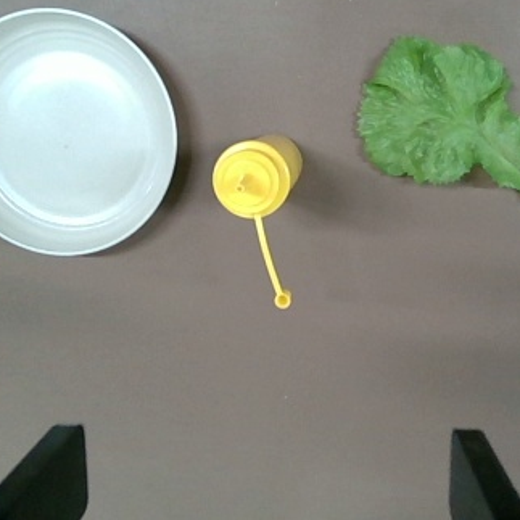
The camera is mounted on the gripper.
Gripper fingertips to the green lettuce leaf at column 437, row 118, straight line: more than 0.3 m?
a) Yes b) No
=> a
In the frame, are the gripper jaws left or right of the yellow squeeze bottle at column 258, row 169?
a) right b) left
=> a
